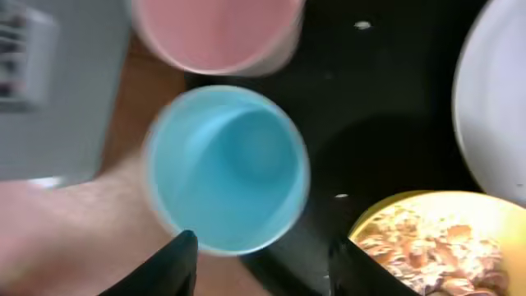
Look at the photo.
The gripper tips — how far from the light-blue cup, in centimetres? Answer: 9.2
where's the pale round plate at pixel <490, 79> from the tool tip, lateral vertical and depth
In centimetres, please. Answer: 14.3 right; 4.1 up; 9.7 forward
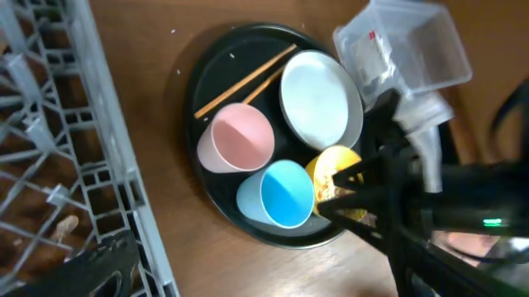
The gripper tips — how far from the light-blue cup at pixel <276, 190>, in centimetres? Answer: 27.1
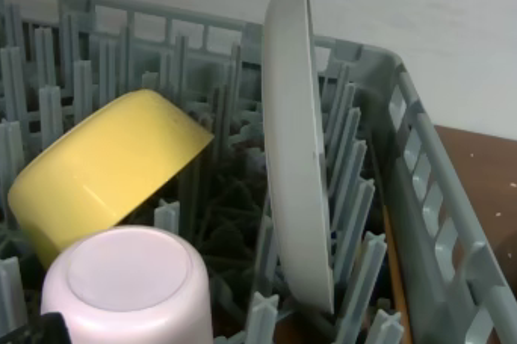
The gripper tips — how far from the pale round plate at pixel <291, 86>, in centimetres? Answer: 12.4
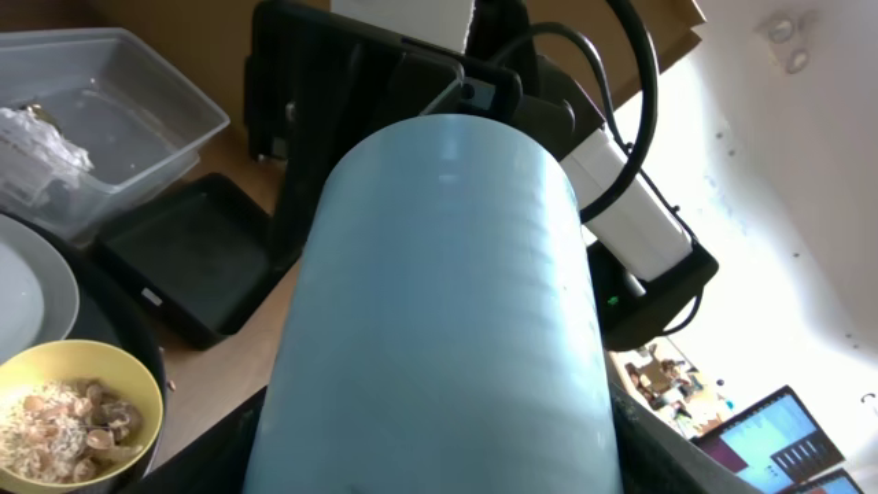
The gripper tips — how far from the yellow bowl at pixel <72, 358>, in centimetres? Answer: 42.4
